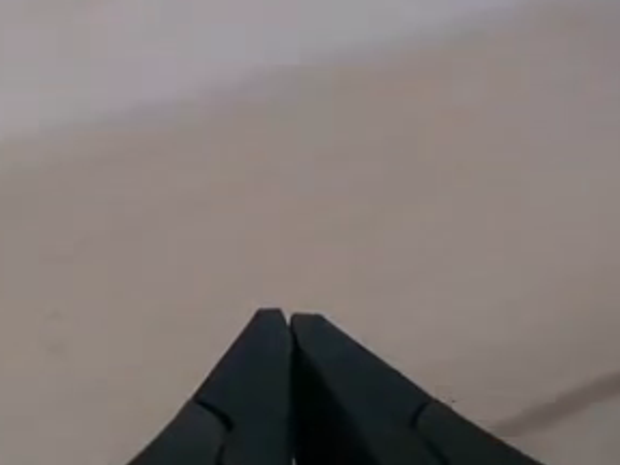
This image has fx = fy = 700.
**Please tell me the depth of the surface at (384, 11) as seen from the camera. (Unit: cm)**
20.5 cm.

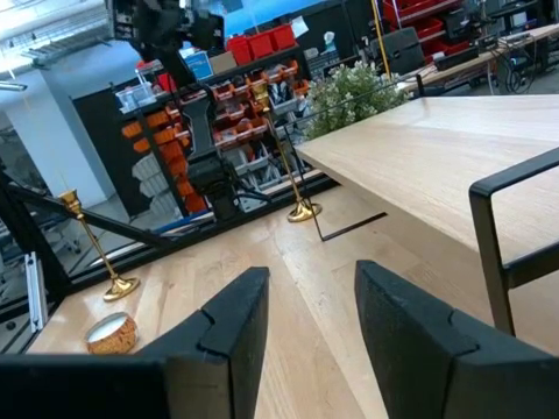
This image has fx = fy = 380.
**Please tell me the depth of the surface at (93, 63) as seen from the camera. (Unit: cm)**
463.0 cm.

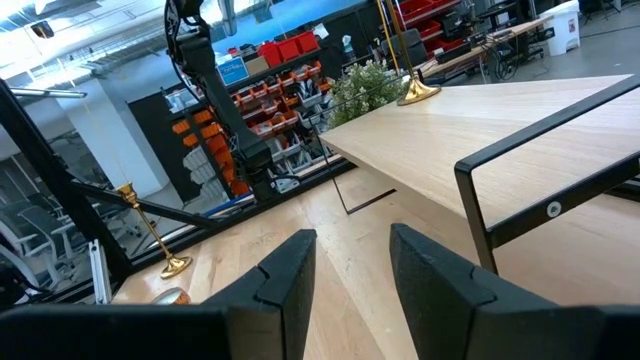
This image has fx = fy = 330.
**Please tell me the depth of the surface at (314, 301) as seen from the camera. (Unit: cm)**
38.9 cm.

